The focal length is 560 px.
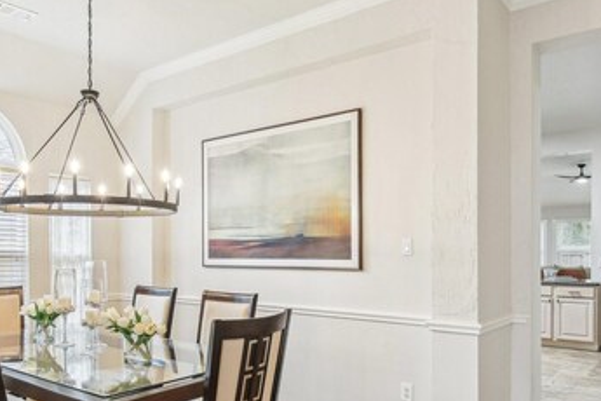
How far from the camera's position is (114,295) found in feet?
17.4

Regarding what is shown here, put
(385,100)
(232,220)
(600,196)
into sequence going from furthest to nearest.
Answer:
(600,196) → (232,220) → (385,100)

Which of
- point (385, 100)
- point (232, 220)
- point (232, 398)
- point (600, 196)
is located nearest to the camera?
point (232, 398)

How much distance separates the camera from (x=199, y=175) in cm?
486

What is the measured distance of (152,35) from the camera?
4348 mm

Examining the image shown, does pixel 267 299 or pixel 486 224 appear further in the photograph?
pixel 267 299

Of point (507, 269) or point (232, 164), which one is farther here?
point (232, 164)

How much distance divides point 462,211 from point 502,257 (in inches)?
21.5

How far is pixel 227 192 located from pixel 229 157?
0.94ft

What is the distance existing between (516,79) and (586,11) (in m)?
0.52

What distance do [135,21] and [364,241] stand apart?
89.3 inches

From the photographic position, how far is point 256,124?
14.8 ft

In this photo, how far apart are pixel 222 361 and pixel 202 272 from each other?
276cm

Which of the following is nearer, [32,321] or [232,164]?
[32,321]

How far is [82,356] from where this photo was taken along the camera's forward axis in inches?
110

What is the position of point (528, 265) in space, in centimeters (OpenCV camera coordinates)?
(145, 43, 363)

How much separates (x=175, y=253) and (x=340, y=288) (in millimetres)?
1795

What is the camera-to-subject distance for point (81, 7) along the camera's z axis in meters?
3.83

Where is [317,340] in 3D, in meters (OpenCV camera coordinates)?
(0.12, 1.03, 4.04)

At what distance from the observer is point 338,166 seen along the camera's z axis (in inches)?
157

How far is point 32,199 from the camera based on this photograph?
8.29 feet

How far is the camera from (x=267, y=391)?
2.33 metres

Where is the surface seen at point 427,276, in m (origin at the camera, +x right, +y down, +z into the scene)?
(0.80, 0.49, 3.57)
